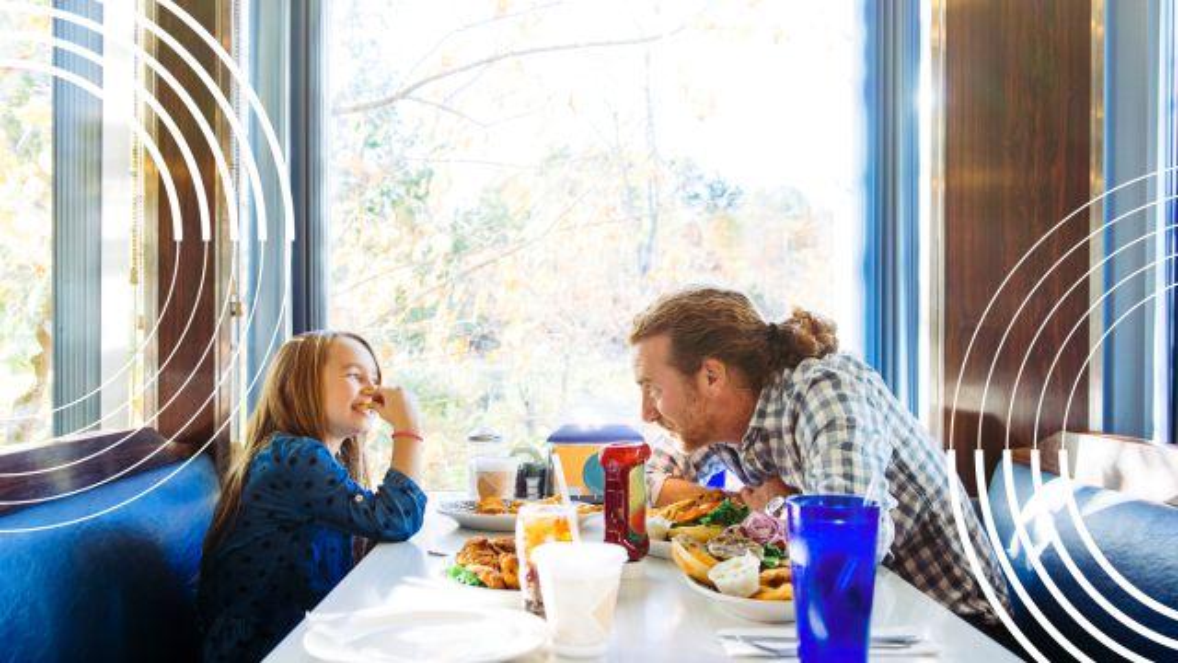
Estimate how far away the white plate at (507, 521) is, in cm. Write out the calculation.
Edges: (435, 509), (600, 514)
Real size ~ 33.6 cm
Apparent size = sqrt((600 - 435)**2 + (514 - 509)**2) = 165 px
Focal length ~ 1140 px
Depth = focal length * real size / apparent size = 1140 * 33.6 / 165 = 232.1 cm
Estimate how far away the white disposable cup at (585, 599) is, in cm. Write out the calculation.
Edges: (579, 541), (579, 658)
Real size ~ 13.9 cm
Apparent size = 658 - 541 = 117 px
Depth = focal length * real size / apparent size = 1140 * 13.9 / 117 = 135.4 cm
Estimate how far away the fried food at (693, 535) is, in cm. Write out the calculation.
Edges: (669, 531), (721, 533)
Real size ~ 9.1 cm
Apparent size = sqrt((721 - 669)**2 + (533 - 531)**2) = 52 px
Depth = focal length * real size / apparent size = 1140 * 9.1 / 52 = 199.5 cm
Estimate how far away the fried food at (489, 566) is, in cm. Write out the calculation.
Edges: (452, 566), (518, 566)
Real size ~ 10.3 cm
Apparent size = 518 - 452 = 66 px
Depth = focal length * real size / apparent size = 1140 * 10.3 / 66 = 177.9 cm
